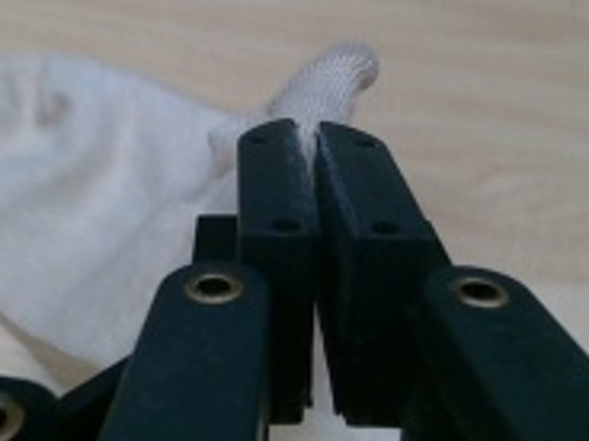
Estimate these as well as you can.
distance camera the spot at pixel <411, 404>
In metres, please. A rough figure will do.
0.08 metres
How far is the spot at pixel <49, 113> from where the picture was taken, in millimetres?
210 millimetres
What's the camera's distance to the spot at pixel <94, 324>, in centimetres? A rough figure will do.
17 centimetres
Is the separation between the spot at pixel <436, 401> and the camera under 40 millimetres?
No
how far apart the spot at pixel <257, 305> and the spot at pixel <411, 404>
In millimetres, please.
22 millimetres
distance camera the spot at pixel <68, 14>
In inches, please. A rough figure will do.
10 inches
